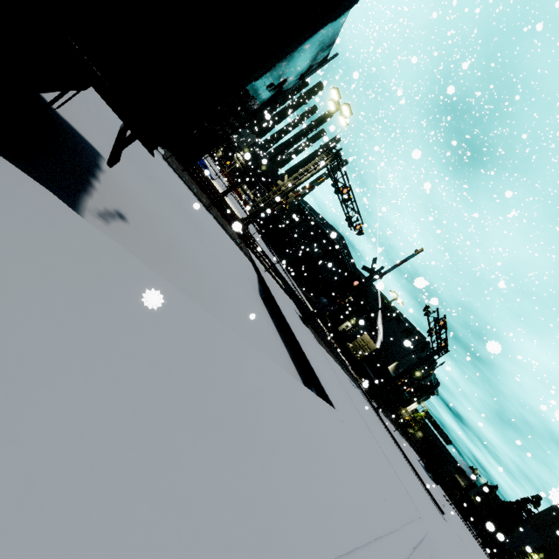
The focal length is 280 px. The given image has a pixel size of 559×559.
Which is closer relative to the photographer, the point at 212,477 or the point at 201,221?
the point at 212,477

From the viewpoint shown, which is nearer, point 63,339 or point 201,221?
point 63,339

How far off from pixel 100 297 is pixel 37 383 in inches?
31.4

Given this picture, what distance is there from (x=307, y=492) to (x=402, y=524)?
4.80m

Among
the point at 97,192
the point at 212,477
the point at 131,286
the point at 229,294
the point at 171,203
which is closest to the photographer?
the point at 212,477

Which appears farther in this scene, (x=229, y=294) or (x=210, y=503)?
(x=229, y=294)

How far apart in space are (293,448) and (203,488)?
1836mm

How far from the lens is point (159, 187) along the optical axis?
24.1 feet

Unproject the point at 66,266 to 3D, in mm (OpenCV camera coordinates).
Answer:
(-1385, -82, 1820)

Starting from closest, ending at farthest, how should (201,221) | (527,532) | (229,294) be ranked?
(229,294)
(201,221)
(527,532)

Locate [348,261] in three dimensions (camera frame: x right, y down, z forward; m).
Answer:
(12.34, -3.18, 49.69)

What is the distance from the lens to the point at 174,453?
1661 mm

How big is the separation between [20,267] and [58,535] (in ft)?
4.16

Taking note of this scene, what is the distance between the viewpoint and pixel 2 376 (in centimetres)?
113

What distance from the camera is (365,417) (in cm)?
1541

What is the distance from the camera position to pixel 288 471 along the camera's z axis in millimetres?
2799

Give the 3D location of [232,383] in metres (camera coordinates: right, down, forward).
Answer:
(-0.49, 1.09, 2.93)

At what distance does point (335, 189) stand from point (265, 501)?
23.2 m

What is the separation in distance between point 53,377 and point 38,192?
1494mm

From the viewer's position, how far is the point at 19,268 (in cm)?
150

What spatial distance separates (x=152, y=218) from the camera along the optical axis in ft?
17.7

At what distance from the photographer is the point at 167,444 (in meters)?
1.66

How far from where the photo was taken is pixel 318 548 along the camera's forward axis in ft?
7.89
